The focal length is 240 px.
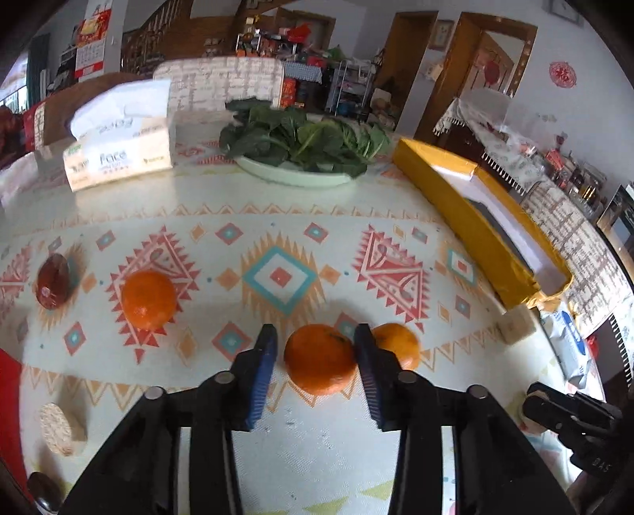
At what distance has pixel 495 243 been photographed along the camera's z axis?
0.668ft

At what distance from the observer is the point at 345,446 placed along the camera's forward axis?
102mm

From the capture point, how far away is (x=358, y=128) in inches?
10.14

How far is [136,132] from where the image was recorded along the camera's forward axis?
175mm

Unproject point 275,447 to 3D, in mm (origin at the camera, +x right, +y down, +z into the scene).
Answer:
(-20, 89, 95)

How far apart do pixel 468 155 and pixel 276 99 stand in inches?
49.15

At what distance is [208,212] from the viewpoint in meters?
0.19

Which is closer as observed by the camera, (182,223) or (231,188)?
(182,223)

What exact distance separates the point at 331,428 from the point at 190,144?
361 mm

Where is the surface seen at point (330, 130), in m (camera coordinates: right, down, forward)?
(0.015, -0.141, 0.224)

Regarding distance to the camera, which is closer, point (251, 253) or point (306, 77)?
point (251, 253)

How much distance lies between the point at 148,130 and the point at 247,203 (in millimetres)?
144

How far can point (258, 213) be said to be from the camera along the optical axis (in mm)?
206

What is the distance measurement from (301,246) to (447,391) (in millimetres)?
146

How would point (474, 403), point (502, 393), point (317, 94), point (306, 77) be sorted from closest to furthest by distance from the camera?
point (474, 403)
point (502, 393)
point (306, 77)
point (317, 94)

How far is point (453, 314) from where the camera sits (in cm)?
17.9

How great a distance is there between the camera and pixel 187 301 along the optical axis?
13.7cm

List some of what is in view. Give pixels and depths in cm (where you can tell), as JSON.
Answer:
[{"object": "dark red fruit", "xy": [52, 282]}, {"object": "tissue box", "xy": [119, 159], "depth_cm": 17.8}, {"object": "patterned counter", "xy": [277, 198], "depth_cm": 22.6}, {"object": "orange", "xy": [320, 359], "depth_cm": 10.3}]
